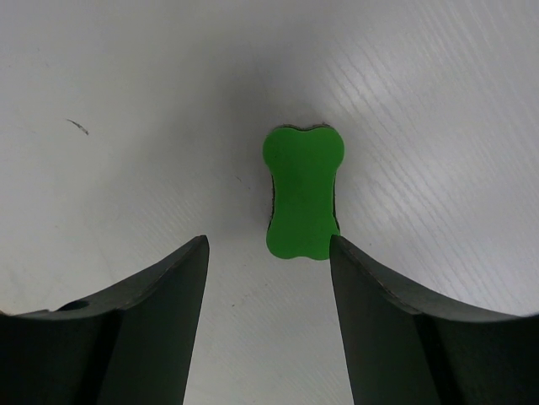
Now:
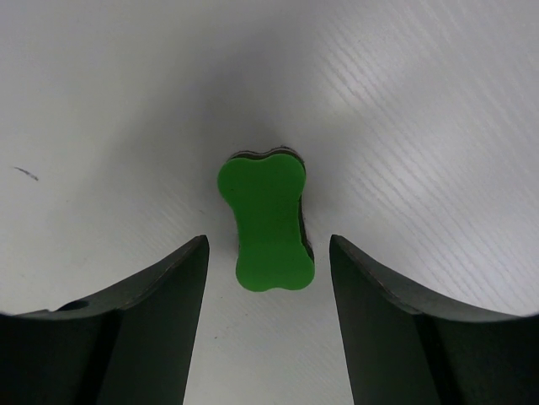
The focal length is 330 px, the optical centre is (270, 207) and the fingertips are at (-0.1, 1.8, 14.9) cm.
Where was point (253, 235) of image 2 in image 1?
[287, 204]
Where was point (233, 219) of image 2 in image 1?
[271, 187]
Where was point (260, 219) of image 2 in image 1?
[296, 188]
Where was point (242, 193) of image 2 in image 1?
[284, 161]
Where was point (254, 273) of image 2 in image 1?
[283, 241]
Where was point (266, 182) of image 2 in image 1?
[308, 153]
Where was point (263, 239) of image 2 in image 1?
[296, 207]
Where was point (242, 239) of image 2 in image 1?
[278, 206]
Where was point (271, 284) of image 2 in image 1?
[297, 253]
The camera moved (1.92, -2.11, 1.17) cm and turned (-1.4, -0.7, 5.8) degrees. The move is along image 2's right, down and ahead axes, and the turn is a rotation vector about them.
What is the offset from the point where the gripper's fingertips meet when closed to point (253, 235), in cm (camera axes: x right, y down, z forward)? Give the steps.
In image 1: (287, 204)
Lens distortion: small
Without the rotation = (287, 204) rotated by (1.4, 0.7, -5.8) degrees = (290, 194)
Disparity in y = 194 − 235 = -41 px
Pixels from centre = 194 − 207 = -13 px
Depth = (focal length × move down − pixels from centre × move ahead) / disparity = (330 × (-2.11) − (-13) × 1.17) / (-41) = (-696.3 − (-15.21)) / (-41) = -681.09 / (-41) = 16.6 cm
Right of the camera = (x − centre x) × depth / focal length = (253 − 270) × 16.6 / 330 = -0.9 cm
Down from the camera = (y − centre y) × depth / focal length = (235 − 207) × 16.6 / 330 = 1.4 cm
Offset = (right, down, depth) − fingertips = (-0.9, 1.4, 16.6) − (-0.1, 1.8, 14.9) = (-0.8, -0.4, 1.7) cm
Would closing now pinch that exact spot? maybe
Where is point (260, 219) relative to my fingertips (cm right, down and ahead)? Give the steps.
In image 1: (296, 188)
Lens distortion: small
Without the rotation = (296, 188) rotated by (1.4, 0.7, -5.8) degrees = (298, 177)
Disparity in y = 177 − 219 = -42 px
Pixels from centre = 177 − 207 = -30 px
Depth = (focal length × move down − pixels from centre × move ahead) / disparity = (330 × (-2.11) − (-30) × 1.17) / (-42) = (-696.3 − (-35.1)) / (-42) = -661.2 / (-42) = 15.7 cm
Right of the camera = (x − centre x) × depth / focal length = (260 − 270) × 15.7 / 330 = -0.5 cm
Down from the camera = (y − centre y) × depth / focal length = (219 − 207) × 15.7 / 330 = 0.6 cm
Offset = (right, down, depth) − fingertips = (-0.5, 0.6, 15.7) − (-0.1, 1.8, 14.9) = (-0.4, -1.2, 0.8) cm
Would closing now pinch that exact spot? maybe
